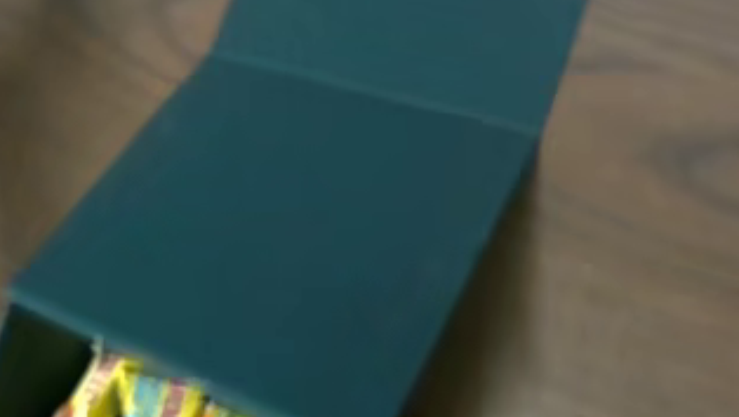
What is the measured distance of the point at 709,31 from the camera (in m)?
0.37

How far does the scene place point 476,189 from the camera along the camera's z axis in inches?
14.20

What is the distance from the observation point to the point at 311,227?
358 millimetres

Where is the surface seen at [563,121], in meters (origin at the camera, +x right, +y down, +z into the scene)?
(0.093, -0.042, 0.378)

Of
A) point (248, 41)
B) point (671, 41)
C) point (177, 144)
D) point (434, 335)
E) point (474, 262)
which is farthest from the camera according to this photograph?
point (248, 41)

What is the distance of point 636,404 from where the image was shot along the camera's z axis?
33.8cm

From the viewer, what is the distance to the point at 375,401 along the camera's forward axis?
298mm

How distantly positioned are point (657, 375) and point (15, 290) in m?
0.30

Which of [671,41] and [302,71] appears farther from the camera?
[302,71]

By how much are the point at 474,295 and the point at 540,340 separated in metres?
0.04

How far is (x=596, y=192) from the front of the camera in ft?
1.20

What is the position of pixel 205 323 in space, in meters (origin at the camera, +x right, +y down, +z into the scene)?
(-0.072, 0.051, 0.331)

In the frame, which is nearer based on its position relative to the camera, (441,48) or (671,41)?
(671,41)

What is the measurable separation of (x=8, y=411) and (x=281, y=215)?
0.559ft

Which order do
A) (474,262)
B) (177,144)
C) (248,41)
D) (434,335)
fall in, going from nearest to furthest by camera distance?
1. (434,335)
2. (474,262)
3. (177,144)
4. (248,41)

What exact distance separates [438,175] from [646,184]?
3.72 inches

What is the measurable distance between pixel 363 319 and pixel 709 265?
15.4 cm

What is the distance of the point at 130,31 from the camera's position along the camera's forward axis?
0.48 metres

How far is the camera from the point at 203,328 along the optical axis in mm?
329

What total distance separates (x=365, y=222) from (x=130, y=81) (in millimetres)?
203

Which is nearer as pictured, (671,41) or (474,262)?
(474,262)

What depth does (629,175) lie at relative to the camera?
36.2 centimetres

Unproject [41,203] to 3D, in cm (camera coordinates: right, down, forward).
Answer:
(-20.6, -0.3, 46.8)
